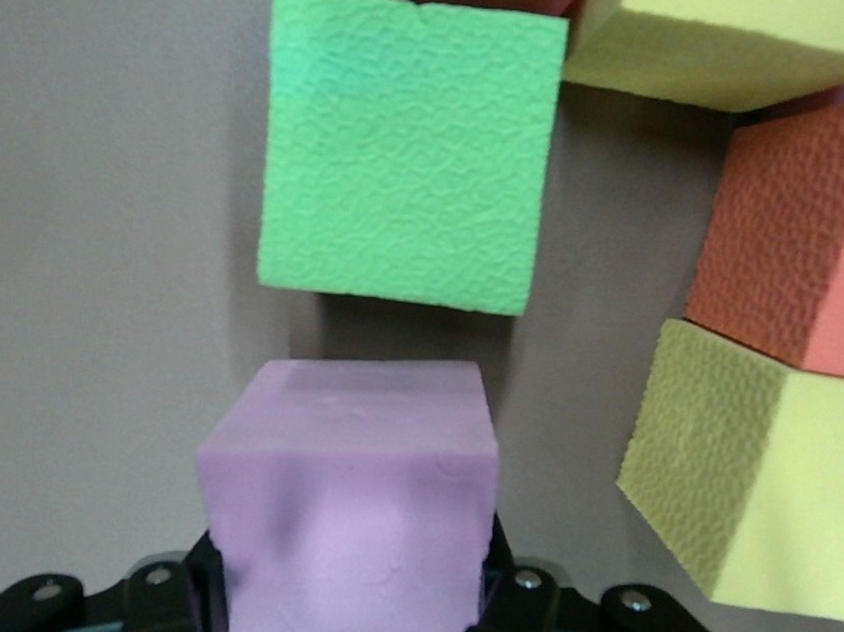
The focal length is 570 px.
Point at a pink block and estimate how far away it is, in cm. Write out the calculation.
Location: (349, 474)
Endpoints: (209, 516), (491, 516)
Size in the image = 491 − 209 = 282 px
True size ≈ 5.9 cm
Distance from the camera = focal length × true size ÷ size in the image = 570 × 5.9 ÷ 282 = 11.9 cm
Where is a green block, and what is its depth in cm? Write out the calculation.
Location: (410, 113)
Endpoints: (386, 296), (421, 6)
Size in the image = √((421 − 386)² + (296 − 6)²) = 292 px
True size ≈ 6.0 cm
Distance from the camera = focal length × true size ÷ size in the image = 570 × 6.0 ÷ 292 = 11.7 cm
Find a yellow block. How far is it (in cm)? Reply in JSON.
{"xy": [743, 466], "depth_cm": 13.9}
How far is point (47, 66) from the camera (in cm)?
17.4
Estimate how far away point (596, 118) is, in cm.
17.3
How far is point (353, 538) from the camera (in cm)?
12.0
